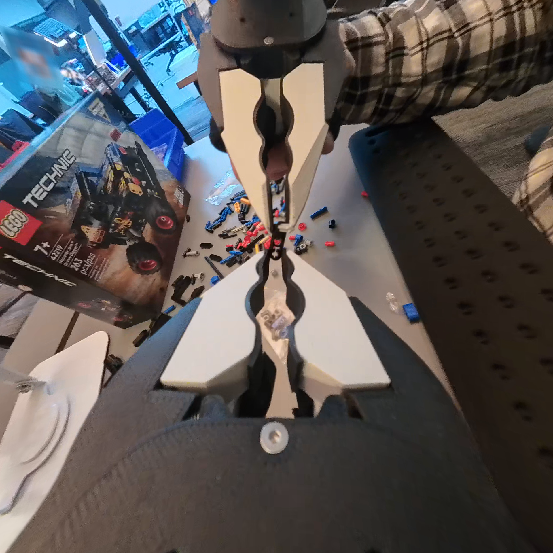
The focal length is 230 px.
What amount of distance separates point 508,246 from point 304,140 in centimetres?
18.0

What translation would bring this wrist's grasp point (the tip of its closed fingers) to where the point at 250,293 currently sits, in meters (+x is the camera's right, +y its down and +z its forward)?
(-0.011, 0.023, -0.055)

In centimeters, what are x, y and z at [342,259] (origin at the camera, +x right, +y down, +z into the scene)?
(7.3, -1.8, 25.5)

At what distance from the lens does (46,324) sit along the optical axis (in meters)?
0.433

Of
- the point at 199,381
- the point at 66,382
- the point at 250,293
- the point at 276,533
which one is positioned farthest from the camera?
the point at 66,382

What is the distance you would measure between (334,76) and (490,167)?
1.339 meters

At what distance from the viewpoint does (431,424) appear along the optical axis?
55mm

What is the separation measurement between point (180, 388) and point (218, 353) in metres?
0.014

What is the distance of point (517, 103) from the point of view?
3.777ft

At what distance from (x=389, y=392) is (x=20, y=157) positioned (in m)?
0.387

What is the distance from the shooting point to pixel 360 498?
0.041m

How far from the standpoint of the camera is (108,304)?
283mm

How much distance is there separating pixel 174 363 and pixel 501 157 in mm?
1528

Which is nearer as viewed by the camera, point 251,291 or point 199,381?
point 199,381

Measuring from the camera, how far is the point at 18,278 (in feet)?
0.756

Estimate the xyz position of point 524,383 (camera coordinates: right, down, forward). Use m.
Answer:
(0.148, 0.064, 0.139)

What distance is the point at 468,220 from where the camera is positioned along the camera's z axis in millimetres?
201

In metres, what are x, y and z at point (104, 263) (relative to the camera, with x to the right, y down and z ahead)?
(-0.198, -0.015, 0.268)

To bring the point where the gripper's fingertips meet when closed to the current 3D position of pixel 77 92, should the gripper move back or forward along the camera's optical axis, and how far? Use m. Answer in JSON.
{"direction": "forward", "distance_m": 2.317}

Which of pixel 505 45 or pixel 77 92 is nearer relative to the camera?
pixel 505 45

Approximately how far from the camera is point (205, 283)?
0.320m

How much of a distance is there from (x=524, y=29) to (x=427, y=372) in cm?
34.4

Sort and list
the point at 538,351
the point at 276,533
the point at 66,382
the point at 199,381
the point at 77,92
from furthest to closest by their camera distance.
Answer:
the point at 77,92 > the point at 66,382 > the point at 538,351 > the point at 199,381 > the point at 276,533

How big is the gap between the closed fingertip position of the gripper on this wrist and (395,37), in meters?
0.248

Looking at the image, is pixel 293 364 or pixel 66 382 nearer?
pixel 293 364

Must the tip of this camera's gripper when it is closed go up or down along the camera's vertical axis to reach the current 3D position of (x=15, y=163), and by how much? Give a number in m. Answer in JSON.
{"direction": "up", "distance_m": 0.100}

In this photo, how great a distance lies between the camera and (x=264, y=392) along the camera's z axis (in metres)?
0.212
